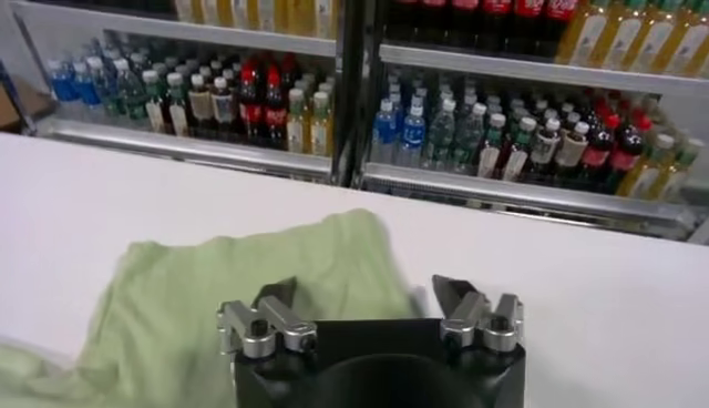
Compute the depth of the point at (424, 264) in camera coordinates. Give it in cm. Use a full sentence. In this image, the depth of the point at (424, 264) is roughly 24.8 centimetres.
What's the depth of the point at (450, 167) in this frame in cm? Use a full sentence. The depth of the point at (450, 167) is 106.2 centimetres.
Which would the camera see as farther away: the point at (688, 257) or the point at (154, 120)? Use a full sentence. Given the point at (688, 257) and the point at (154, 120), the farther one from the lens is the point at (154, 120).
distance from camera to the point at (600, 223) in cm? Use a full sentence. From the viewpoint of this photo, the point at (600, 223) is 103.4 centimetres away.
